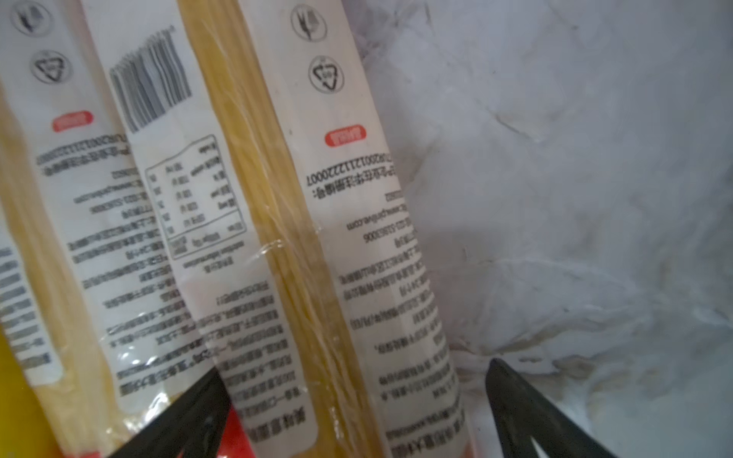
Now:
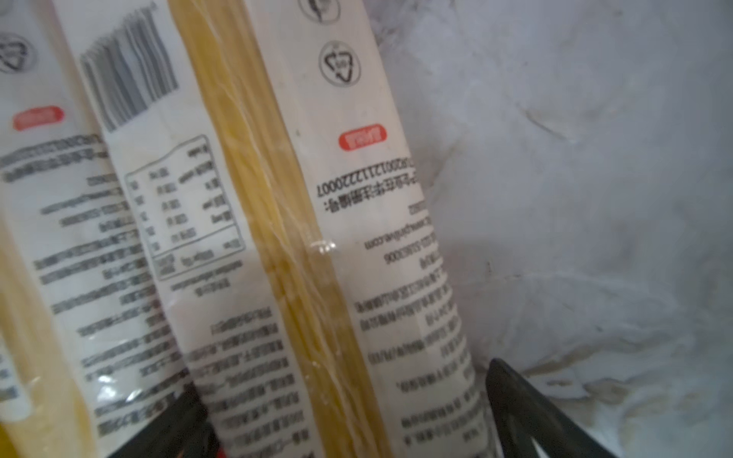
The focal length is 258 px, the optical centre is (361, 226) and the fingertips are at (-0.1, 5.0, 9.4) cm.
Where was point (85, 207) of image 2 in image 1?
[110, 196]
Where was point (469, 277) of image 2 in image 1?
[446, 262]
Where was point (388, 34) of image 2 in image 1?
[372, 47]
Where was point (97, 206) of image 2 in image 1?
[120, 196]
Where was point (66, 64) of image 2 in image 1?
[97, 77]
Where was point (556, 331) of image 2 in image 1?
[526, 311]
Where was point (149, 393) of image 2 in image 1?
[164, 359]
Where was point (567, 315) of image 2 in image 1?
[536, 297]
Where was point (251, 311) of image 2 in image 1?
[251, 285]
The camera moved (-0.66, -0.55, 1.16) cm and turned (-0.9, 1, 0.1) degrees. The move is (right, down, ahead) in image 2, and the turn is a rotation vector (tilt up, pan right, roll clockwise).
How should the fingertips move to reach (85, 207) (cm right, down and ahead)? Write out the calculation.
In image 1: (110, 196)
Lens distortion: small
Without the rotation = (110, 196) rotated by (0.9, -1, -0.1) degrees = (101, 192)
Parallax in x = 101 - 85 = 16 px
Pixels from centre = 101 - 361 = -260 px
Depth = (focal length · move right - pixels from centre · move ahead) / parallax = (258 · (-0.66) - (-260) · 1.16) / 16 = (-170.28 - (-301.6)) / 16 = 131.32 / 16 = 8.2 cm
Right of the camera = (x - centre x) · depth / focal length = (85 - 361) · 8.2 / 258 = -8.8 cm
Down from the camera = (y - centre y) · depth / focal length = (207 - 226) · 8.2 / 258 = -0.6 cm
From the fingertips = (right, down, depth) - fingertips = (-8.8, -0.6, 8.2) - (-0.1, 5.0, 9.4) = (-8.7, -5.6, -1.2) cm
Between the fingers? no
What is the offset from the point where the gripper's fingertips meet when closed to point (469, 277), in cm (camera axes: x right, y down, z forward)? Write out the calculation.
In image 1: (446, 262)
Lens distortion: small
Without the rotation = (446, 262) rotated by (0.9, -1, -0.1) degrees = (441, 258)
Parallax in x = 441 - 469 = -28 px
Pixels from centre = 441 - 361 = 80 px
Depth = (focal length · move right - pixels from centre · move ahead) / parallax = (258 · (-0.66) - 80 · 1.16) / (-28) = (-170.28 - 92.8) / (-28) = -263.08 / (-28) = 9.4 cm
Right of the camera ≈ 4.0 cm
Down from the camera ≈ 1.7 cm
From the fingertips = (right, down, depth) - fingertips = (4.0, 1.7, 9.4) - (-0.1, 5.0, 9.4) = (4.1, -3.3, 0.0) cm
Between the fingers? no
